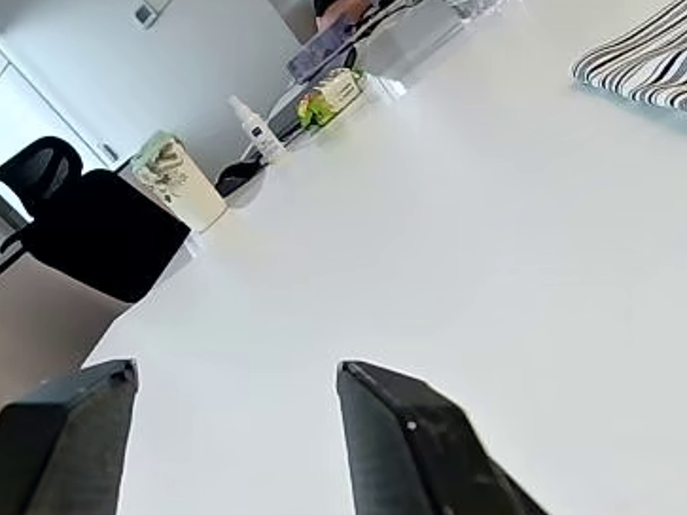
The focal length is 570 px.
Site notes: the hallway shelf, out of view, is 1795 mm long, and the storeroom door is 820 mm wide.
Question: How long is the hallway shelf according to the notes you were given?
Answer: The hallway shelf is 1795 mm long.

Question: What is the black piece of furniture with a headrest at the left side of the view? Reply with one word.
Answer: Chair

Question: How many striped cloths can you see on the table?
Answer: Just one

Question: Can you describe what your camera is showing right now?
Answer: Two dark gripper fingers reach over a mostly empty white table, with a striped cloth at the right and a spray bottle, a cream container and other items along the far edge, next to a black chair.

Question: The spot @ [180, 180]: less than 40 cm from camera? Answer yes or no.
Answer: No

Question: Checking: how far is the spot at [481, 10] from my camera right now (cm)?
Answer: Close to 71.1 cm.

